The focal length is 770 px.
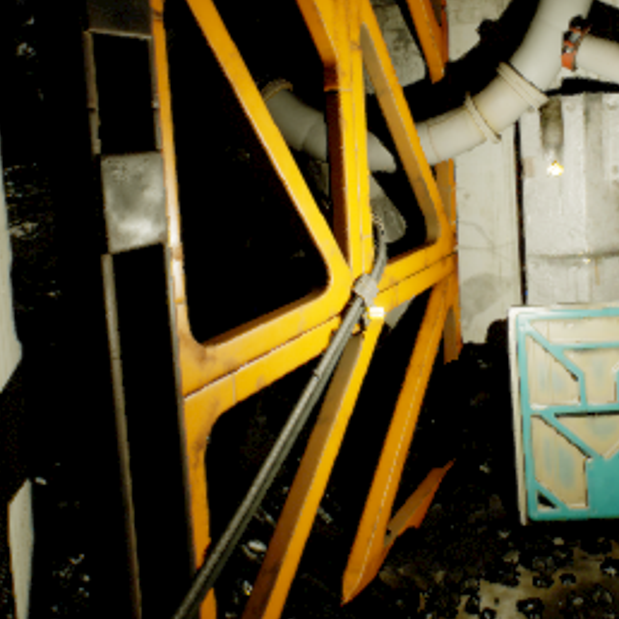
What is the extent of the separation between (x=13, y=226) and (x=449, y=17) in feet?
15.6

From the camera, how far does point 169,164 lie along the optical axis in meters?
4.18

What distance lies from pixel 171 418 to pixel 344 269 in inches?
82.1

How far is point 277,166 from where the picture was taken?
5.08m

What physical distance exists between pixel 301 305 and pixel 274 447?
0.96 m

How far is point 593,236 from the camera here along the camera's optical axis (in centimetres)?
716

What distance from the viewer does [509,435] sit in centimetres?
833

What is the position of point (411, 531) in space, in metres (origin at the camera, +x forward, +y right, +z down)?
(7.29, 0.97, 1.95)

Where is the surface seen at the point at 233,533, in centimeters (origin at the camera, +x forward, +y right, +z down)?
(484, -39, 125)

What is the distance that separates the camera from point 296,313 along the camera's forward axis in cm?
541

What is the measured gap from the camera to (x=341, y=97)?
5.79 meters

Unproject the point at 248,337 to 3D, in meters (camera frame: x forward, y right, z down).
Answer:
(4.94, -0.35, 0.14)

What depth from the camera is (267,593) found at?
5393 mm

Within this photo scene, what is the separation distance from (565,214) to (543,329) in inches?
44.9

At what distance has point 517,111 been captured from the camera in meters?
6.99

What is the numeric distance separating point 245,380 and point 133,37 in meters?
2.16

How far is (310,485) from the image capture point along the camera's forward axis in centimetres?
575
